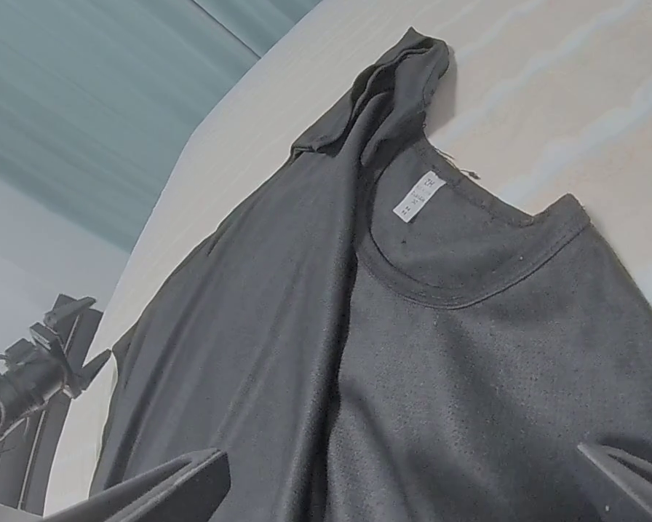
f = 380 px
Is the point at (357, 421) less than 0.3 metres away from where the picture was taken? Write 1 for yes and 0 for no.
1
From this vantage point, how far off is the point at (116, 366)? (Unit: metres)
It's about 0.538 metres away.
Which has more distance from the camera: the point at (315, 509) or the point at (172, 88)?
I'd go with the point at (172, 88).
